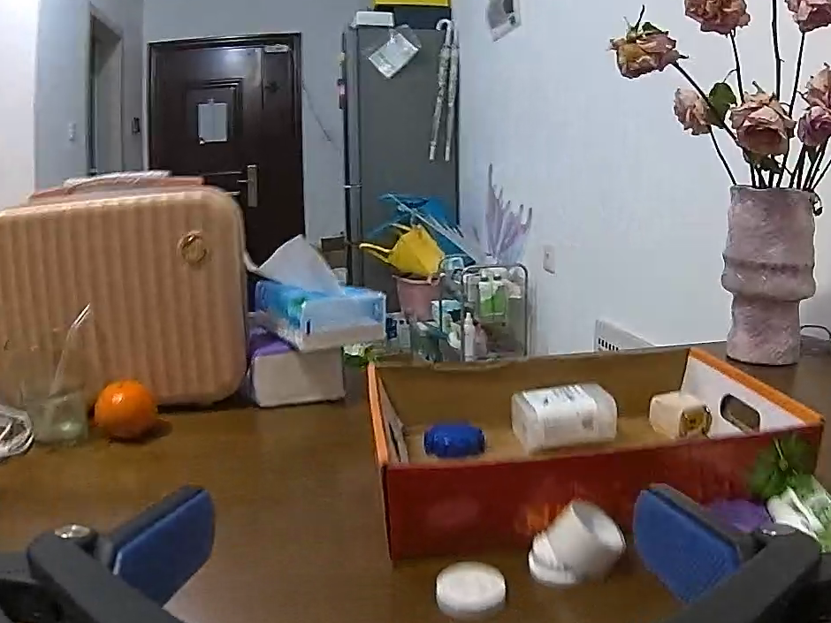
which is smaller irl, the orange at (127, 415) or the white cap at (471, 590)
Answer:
the white cap
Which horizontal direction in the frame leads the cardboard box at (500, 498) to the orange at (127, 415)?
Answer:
left
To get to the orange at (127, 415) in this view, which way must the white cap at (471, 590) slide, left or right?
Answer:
left
